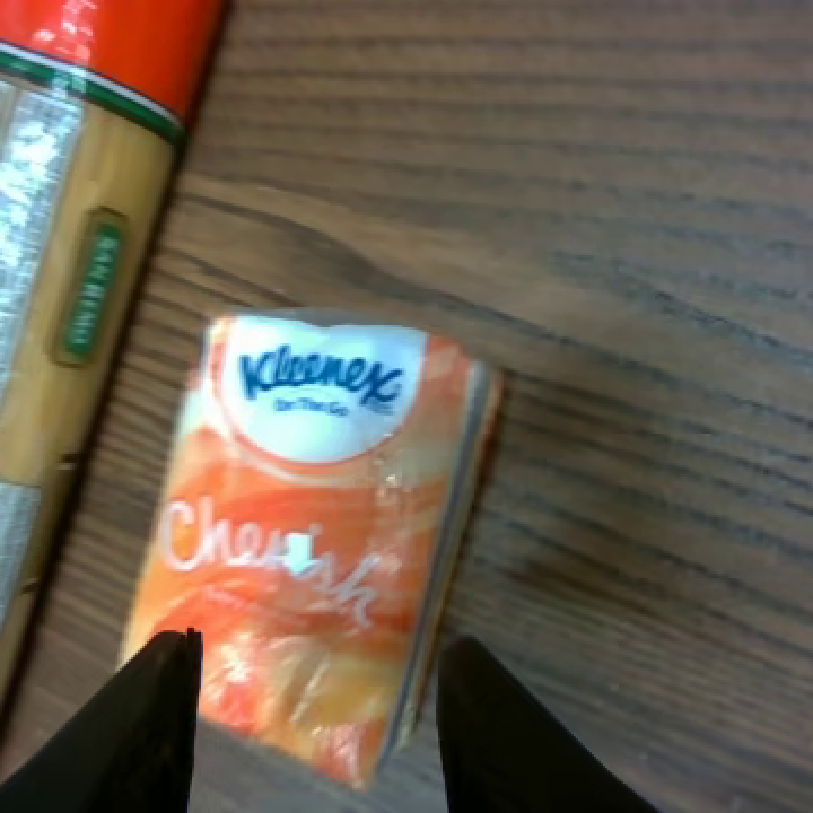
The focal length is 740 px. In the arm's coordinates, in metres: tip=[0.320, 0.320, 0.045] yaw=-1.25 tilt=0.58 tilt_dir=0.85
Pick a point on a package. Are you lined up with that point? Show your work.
Package: at (337, 414)
Spot straight below the gripper: (371, 628)
Offset right in the image: about -0.004 m
Offset up in the image: about 0.035 m
Image right, in the arm's axes = (cos(yaw), sin(yaw)) = (cos(-1.25), sin(-1.25)) = (0.315, -0.949)
Image up, in the arm's axes = (-sin(yaw), cos(yaw)) = (0.949, 0.315)
Move = offset right * image right + offset up * image up = -0.004 * (0.315, -0.949) + 0.035 * (0.949, 0.315) = (0.032, 0.015) m
Target = tip + move = (0.320, 0.320) + (0.032, 0.015) = (0.352, 0.335) m
Length of the move = sqrt(0.032^2 + 0.015^2) = 0.035 m
Lined up (within 0.02 m)? 0.035 >= 0.02, so no
